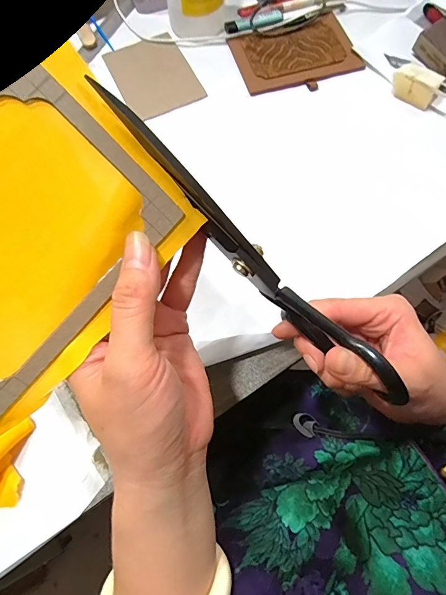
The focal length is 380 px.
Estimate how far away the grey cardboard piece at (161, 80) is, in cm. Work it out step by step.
Edge pixels: (138, 42), (173, 110)
True size ≈ 10.1 cm
Size in pixels = √((173 − 138)² + (110 − 42)²) = 76 px
Depth = focal length × true size / size in pixels = 380 × 10.1 / 76 = 50.5 cm
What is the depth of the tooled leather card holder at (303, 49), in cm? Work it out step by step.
Edge pixels: (238, 69), (349, 40)
True size ≈ 15.2 cm
Size in pixels = √((349 − 238)² + (69 − 40)²) = 115 px
Depth = focal length × true size / size in pixels = 380 × 15.2 / 115 = 50.2 cm
